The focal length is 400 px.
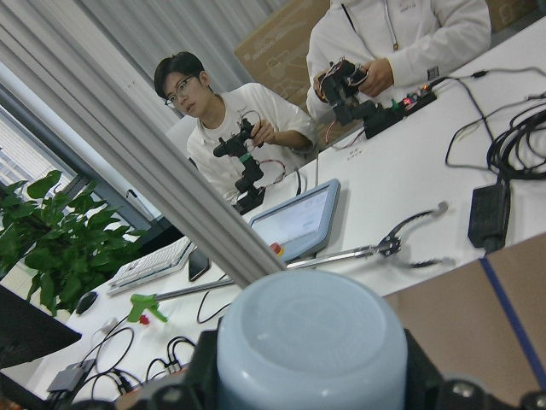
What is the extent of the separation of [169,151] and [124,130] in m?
0.050

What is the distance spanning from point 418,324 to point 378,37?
1032 mm

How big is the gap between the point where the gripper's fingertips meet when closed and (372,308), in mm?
49

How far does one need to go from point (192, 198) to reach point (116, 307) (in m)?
1.059

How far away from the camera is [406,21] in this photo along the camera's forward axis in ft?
3.924

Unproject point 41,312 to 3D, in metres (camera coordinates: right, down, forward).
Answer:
(-0.540, 0.248, 0.915)

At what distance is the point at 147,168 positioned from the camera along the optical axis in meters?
0.430

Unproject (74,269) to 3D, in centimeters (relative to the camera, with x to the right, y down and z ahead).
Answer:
(-138.4, 44.6, 274.2)

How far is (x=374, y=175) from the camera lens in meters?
0.923

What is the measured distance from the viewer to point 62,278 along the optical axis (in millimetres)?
2798

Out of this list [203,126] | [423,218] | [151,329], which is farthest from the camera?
[203,126]

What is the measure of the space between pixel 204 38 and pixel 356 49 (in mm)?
2162

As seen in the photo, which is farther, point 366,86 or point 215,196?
point 366,86

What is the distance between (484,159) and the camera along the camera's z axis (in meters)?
0.728

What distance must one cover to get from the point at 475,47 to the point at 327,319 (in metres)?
1.265

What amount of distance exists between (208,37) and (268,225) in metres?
2.552

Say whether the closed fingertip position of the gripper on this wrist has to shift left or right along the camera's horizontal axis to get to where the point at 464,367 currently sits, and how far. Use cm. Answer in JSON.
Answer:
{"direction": "right", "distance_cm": 18.5}

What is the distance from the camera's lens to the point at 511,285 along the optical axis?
0.440m

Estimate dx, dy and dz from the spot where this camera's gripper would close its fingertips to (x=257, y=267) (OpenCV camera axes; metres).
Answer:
(-0.034, 0.021, 0.340)

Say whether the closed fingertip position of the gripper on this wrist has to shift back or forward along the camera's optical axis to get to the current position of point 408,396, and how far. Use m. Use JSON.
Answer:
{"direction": "back", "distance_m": 0.029}

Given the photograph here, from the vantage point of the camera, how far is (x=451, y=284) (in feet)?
1.608

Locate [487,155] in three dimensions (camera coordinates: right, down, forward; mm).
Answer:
(379, -89, 707)

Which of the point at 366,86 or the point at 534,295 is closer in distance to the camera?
the point at 534,295

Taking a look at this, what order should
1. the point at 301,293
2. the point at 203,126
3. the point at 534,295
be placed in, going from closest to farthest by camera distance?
the point at 301,293 → the point at 534,295 → the point at 203,126

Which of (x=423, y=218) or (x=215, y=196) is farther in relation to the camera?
(x=423, y=218)

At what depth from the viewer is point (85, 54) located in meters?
0.384

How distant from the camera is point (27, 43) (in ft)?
1.188
